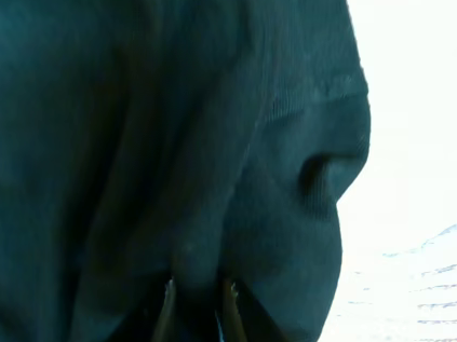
(1) The black garment at column 112, row 114: offset from the fingertips, in the hand frame, in mm? A rough figure will do. Use a full sentence.
Solution: The end effector reaches the black garment at column 112, row 114 with its fingertips after moving 32 mm to the left, 32 mm up and 53 mm forward.
